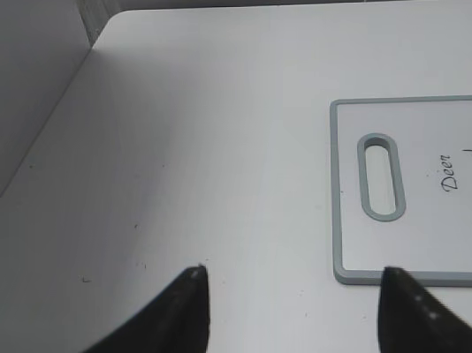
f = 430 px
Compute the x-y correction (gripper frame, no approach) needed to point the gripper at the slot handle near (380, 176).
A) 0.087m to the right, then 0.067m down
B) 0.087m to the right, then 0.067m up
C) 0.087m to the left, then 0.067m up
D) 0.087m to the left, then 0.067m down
A
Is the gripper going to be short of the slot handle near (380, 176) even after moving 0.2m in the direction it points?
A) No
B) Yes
B
